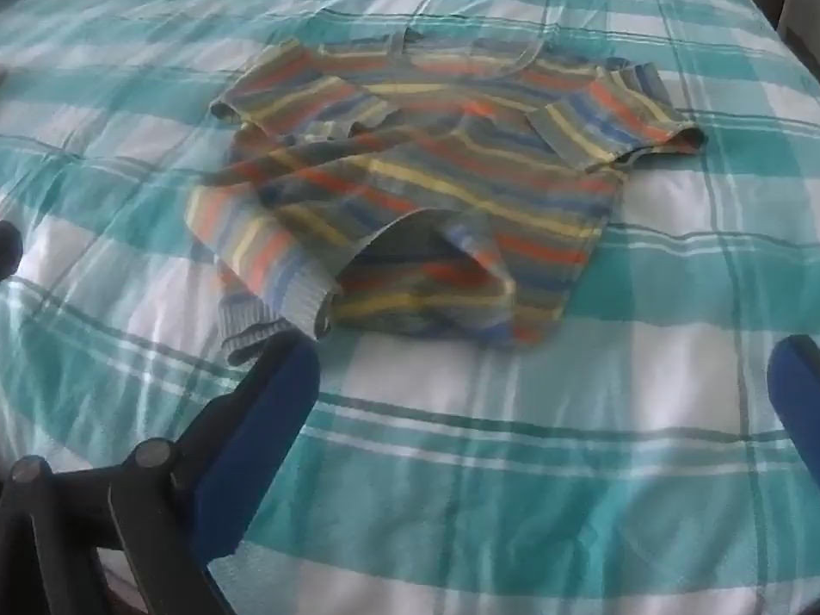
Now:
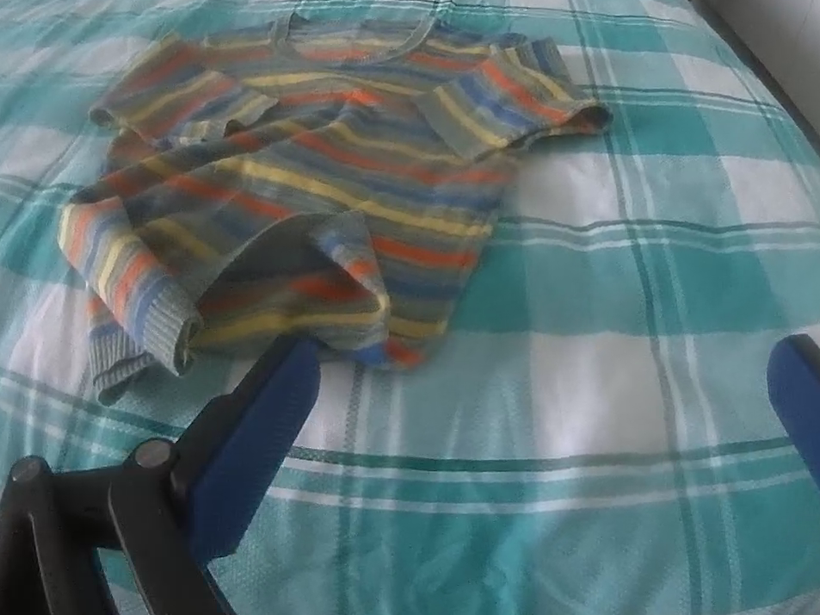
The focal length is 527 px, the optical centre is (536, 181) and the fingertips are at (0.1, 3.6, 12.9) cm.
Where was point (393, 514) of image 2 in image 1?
[503, 474]
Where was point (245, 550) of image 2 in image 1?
[359, 503]
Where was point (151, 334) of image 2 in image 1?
[291, 302]
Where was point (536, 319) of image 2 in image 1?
[639, 311]
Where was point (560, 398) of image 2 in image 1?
[657, 379]
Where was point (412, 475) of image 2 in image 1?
[524, 439]
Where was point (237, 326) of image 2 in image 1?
[369, 302]
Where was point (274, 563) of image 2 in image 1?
[387, 514]
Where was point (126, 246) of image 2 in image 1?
[264, 226]
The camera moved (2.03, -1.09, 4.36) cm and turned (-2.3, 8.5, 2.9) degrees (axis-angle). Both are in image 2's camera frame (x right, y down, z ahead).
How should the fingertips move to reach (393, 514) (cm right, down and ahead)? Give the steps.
Match in image 1: (503, 474)
Lens distortion: too large to triangulate
Depth ≈ 20.4 cm
Right of the camera ≈ -6.7 cm
Down from the camera ≈ 15.6 cm
Offset = (right, down, depth) - fingertips = (-6.7, 15.6, 20.4) - (0.1, 3.6, 12.9) = (-6.8, 12.0, 7.5) cm
Is that point where the fingertips would close? no
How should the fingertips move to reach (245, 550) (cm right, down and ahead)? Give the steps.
Match in image 1: (359, 503)
Lens distortion: too large to triangulate
Depth ≈ 17.2 cm
Right of the camera ≈ -13.6 cm
Down from the camera ≈ 17.2 cm
Offset = (right, down, depth) - fingertips = (-13.6, 17.2, 17.2) - (0.1, 3.6, 12.9) = (-13.7, 13.6, 4.3) cm
Is that point where the fingertips would close? no
